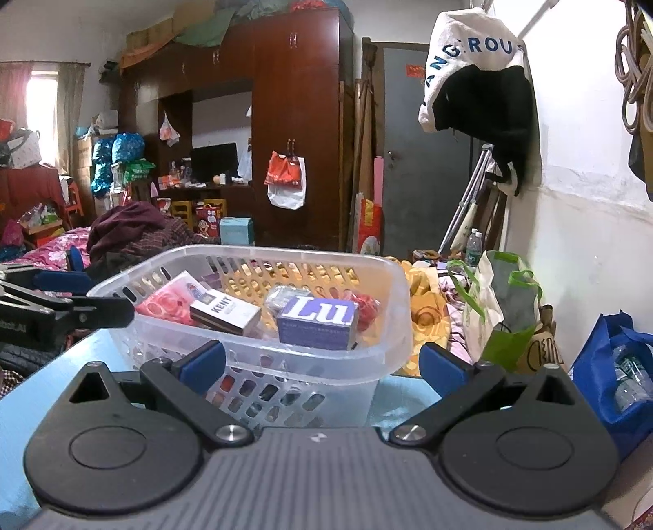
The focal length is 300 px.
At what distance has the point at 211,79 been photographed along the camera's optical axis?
2.310 metres

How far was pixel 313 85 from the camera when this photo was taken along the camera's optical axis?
2.121 meters

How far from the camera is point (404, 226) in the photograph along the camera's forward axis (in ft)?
8.630

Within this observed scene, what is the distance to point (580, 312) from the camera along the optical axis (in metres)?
0.603

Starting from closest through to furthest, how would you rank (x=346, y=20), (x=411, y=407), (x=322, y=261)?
1. (x=411, y=407)
2. (x=322, y=261)
3. (x=346, y=20)

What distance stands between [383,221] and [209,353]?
267.6 cm

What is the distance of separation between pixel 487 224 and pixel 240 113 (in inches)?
101.34

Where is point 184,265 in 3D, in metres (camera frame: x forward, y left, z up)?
(0.372, 0.183, 0.009)

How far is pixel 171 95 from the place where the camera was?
2.490 meters

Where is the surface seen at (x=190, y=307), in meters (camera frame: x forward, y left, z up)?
(0.260, 0.122, -0.033)

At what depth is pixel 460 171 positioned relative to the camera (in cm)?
235.7

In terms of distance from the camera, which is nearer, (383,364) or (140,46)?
(383,364)

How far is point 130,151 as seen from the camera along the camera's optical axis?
2.532 meters

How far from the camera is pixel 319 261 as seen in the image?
0.342 metres

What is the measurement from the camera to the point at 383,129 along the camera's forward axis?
243.0 centimetres

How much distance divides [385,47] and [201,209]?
2.341 metres

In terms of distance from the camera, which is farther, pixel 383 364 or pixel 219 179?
pixel 219 179

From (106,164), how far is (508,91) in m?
3.577

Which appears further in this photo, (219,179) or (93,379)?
(219,179)

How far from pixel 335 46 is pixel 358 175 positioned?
1166mm

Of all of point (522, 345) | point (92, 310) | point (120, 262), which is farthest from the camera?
point (120, 262)

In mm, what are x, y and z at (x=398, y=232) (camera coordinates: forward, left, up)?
(2665, -675, 351)

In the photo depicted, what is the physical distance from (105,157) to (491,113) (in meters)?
3.516
